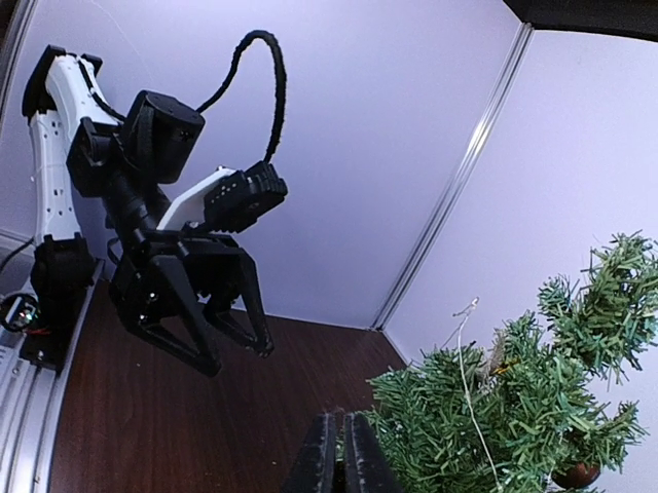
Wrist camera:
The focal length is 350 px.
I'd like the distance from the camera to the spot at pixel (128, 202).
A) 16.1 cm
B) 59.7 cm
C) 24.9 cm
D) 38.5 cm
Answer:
C
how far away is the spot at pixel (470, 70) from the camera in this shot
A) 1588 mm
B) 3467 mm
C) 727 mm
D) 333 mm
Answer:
C
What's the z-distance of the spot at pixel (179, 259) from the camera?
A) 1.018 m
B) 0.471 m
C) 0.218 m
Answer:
C
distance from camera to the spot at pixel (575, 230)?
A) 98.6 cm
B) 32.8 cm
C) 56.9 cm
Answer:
C
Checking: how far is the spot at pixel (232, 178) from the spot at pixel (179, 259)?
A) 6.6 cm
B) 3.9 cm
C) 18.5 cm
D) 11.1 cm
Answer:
A
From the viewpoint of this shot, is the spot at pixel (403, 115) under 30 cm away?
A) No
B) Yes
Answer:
A
